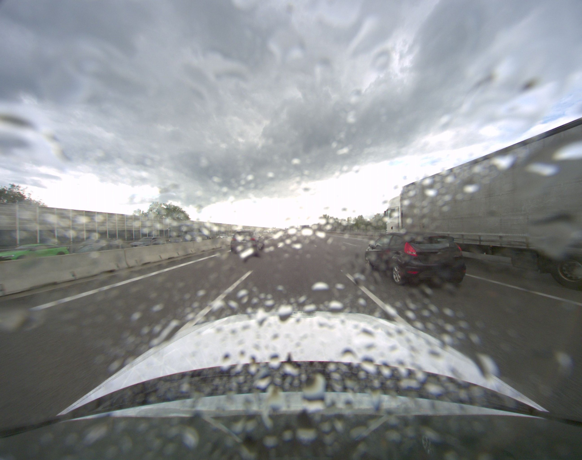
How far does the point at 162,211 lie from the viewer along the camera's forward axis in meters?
77.2

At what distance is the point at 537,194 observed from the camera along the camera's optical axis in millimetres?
5863

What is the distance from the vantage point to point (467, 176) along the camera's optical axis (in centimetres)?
825

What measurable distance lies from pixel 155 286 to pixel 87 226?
135ft

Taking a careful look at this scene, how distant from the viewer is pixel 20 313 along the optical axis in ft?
13.5

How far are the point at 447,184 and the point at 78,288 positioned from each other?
13.5 m

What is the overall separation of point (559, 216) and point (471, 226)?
272 centimetres

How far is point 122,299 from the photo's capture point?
4.99 meters

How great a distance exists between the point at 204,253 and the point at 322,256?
8348 mm

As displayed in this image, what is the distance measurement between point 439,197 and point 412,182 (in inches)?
93.1

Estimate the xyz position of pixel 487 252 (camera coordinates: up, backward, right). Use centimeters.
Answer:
(-92, -840, 741)

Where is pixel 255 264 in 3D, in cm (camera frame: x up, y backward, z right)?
(-159, -973, -178)

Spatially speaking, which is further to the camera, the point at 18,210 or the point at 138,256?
the point at 18,210

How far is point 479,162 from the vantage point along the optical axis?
25.3ft

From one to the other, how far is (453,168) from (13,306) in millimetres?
13837

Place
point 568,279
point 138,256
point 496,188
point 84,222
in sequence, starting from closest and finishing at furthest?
1. point 568,279
2. point 496,188
3. point 138,256
4. point 84,222

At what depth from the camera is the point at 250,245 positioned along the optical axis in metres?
13.0

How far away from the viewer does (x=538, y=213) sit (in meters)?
5.84

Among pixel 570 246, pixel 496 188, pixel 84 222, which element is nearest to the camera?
pixel 570 246

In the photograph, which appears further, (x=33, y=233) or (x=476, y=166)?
(x=33, y=233)

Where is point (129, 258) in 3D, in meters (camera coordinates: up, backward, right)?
(-1.25, -9.36, -7.12)

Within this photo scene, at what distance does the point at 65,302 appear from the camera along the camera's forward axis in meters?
4.84

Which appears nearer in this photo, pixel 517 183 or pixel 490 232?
pixel 517 183
